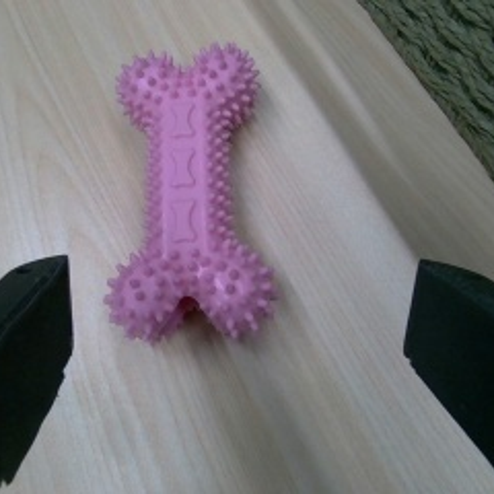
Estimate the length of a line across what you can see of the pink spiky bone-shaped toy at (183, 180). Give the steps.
Physical size ≈ 9.4 cm
Edge pixels: (178, 68), (190, 309)
Apparent size = √((190 − 178)² + (309 − 68)²) = 241 px
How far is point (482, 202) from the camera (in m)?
0.17
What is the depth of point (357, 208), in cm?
17.6
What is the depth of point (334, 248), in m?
0.17
